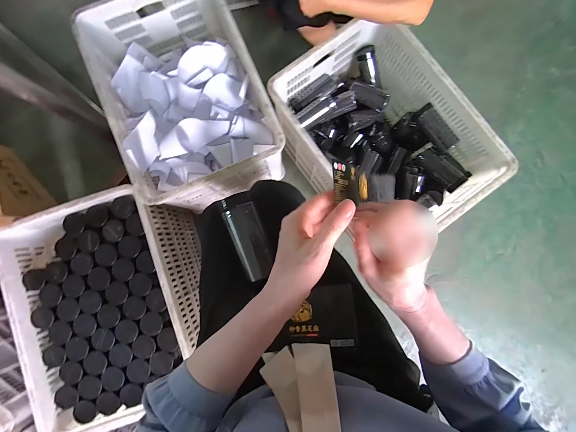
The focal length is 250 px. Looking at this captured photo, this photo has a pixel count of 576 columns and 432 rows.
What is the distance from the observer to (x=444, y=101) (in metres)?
0.738

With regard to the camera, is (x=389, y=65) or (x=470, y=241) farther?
(x=470, y=241)

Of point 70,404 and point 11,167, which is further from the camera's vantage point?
point 11,167

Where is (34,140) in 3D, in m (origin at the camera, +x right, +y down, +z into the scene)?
(-0.981, -0.293, 0.985)

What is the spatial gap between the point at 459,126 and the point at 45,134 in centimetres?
146.5

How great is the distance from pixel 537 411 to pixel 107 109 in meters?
1.786

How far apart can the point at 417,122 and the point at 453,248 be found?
540mm

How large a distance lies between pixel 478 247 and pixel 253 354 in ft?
3.451

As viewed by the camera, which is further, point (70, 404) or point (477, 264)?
point (477, 264)

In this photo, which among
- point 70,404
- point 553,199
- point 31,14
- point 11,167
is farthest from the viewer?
point 31,14

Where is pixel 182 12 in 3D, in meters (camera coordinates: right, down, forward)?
(-0.339, -0.652, 0.815)

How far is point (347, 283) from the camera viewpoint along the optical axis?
1.416 feet

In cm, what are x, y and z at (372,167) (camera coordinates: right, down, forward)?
(29.8, -17.1, 90.2)

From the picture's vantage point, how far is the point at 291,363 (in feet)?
1.242

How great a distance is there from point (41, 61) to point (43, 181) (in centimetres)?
49.2

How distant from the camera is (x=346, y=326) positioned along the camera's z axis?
1.398 feet

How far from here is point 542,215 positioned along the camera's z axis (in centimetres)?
102.5

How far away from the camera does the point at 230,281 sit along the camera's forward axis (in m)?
0.452

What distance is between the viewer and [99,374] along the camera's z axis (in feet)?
2.267

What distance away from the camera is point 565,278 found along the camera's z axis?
0.980m

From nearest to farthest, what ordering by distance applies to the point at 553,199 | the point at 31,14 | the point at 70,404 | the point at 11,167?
1. the point at 70,404
2. the point at 11,167
3. the point at 553,199
4. the point at 31,14

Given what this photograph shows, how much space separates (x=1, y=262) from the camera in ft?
2.295

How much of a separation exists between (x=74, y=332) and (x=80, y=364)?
0.285 feet
